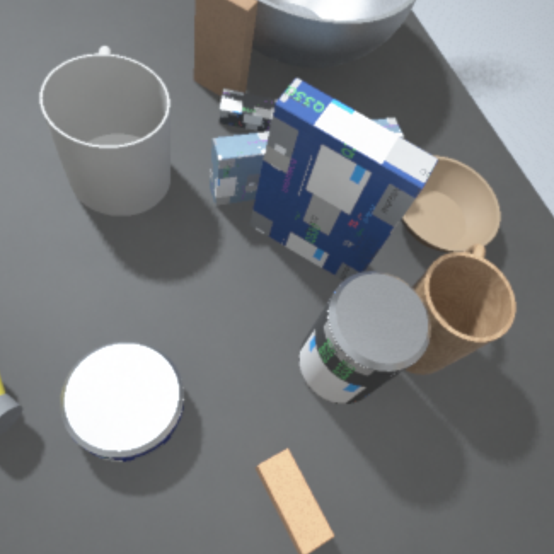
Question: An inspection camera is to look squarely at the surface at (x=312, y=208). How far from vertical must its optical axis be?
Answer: approx. 90 deg

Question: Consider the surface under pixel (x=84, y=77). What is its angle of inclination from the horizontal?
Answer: approx. 90 deg

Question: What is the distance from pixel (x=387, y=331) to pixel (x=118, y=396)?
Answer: approx. 7.7 inches

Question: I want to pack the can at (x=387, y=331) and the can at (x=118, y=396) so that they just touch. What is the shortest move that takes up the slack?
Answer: approx. 3.8 inches

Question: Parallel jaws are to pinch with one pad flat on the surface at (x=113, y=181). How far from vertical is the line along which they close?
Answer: approx. 89 deg

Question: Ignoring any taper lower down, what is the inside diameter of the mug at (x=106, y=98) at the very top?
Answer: approx. 3.6 inches

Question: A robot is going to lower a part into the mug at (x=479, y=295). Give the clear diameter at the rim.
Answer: approx. 2.7 inches

